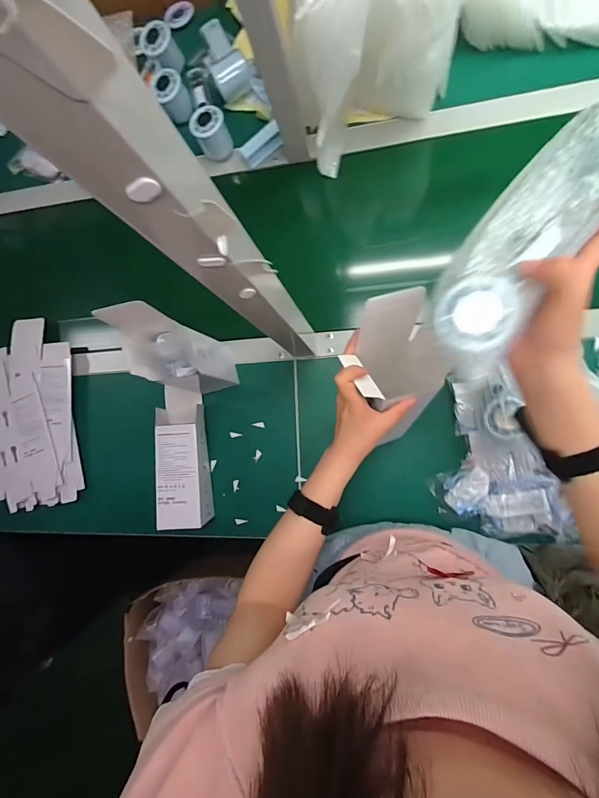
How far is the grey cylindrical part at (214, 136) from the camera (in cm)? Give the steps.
Endpoints: (202, 106), (222, 161)
Real size ≈ 10.3 cm
Size in pixels = √((222 − 202)² + (161 − 106)²) = 59 px
Focal length ≈ 370 px
Depth = focal length × real size ÷ size in pixels = 370 × 10.3 ÷ 59 = 64.6 cm
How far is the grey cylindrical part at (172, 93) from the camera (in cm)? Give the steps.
Endpoints: (159, 70), (186, 123)
Real size ≈ 10.6 cm
Size in pixels = √((186 − 159)² + (123 − 70)²) = 59 px
Depth = focal length × real size ÷ size in pixels = 370 × 10.6 ÷ 59 = 66.5 cm
